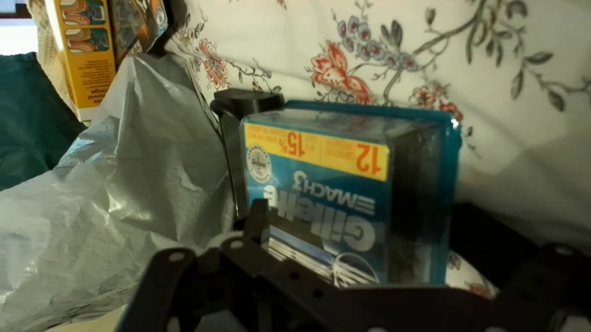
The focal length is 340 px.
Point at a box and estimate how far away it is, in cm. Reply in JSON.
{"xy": [352, 172], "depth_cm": 12.5}
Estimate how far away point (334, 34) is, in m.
0.150
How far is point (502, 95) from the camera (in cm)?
10.6
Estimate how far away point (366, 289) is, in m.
0.095
